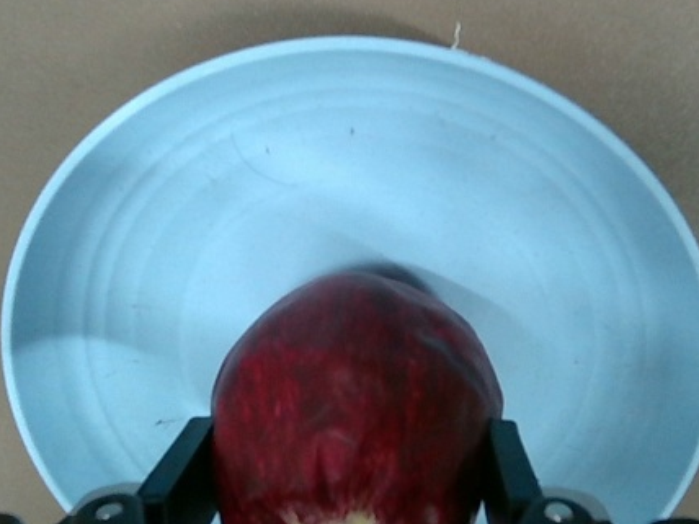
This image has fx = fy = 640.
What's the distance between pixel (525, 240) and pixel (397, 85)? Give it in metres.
0.057 m
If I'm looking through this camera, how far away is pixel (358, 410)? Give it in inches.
5.0 in
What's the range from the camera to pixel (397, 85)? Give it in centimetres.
15.9 cm
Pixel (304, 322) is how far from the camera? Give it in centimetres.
14.6 cm
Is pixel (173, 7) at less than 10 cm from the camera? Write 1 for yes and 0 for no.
0
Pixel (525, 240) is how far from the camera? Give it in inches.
7.0 in
